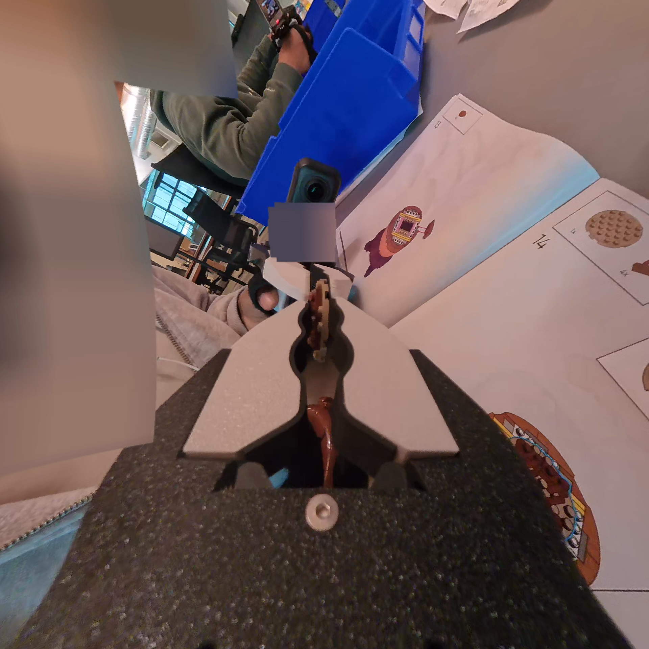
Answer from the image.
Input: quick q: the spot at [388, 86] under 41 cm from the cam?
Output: yep
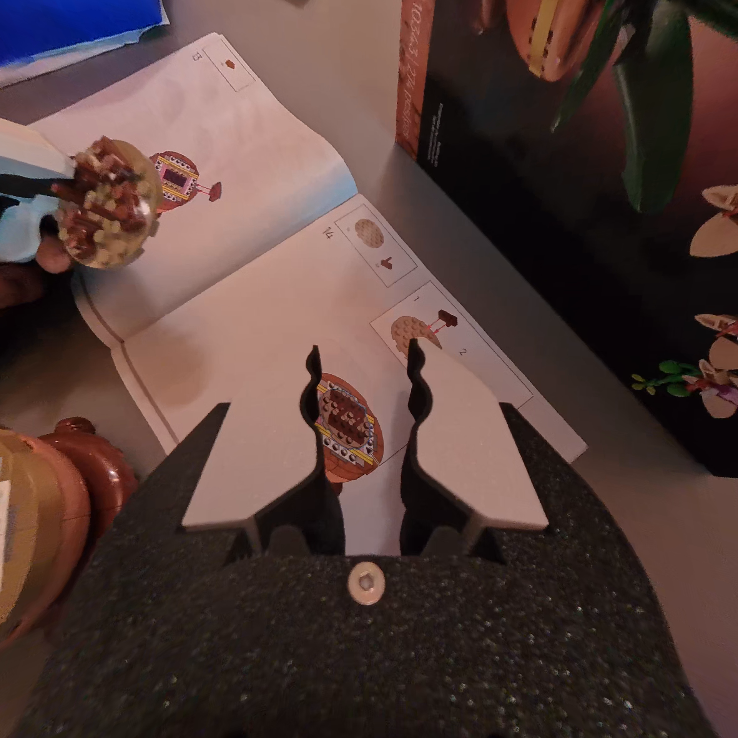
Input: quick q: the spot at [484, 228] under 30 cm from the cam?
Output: yep
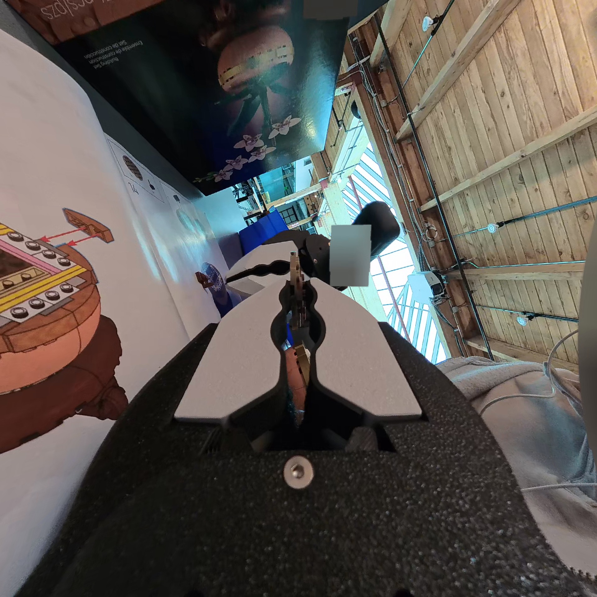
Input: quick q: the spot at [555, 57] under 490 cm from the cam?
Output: yep
